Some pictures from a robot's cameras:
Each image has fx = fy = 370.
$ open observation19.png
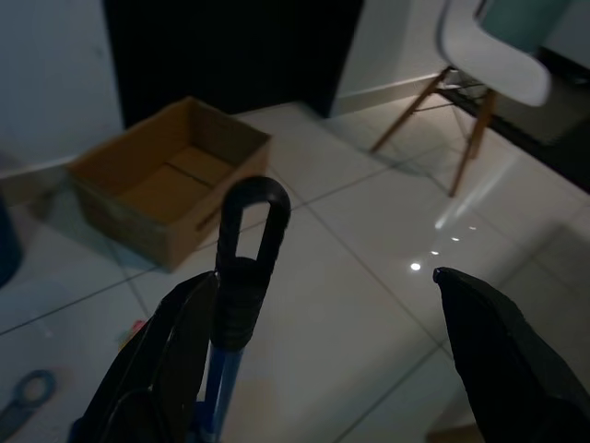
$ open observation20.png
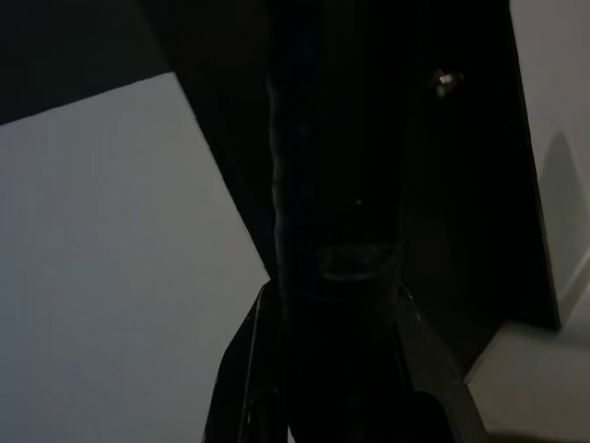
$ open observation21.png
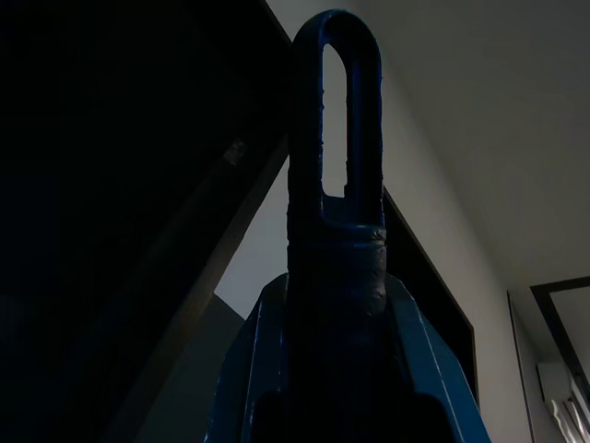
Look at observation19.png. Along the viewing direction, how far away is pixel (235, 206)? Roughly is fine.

100 millimetres

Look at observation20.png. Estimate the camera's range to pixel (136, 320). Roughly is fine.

428 millimetres

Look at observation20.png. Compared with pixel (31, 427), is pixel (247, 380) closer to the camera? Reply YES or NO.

YES

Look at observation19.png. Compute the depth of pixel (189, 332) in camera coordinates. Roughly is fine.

86 millimetres

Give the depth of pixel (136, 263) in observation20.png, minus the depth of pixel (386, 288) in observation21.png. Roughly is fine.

337 millimetres

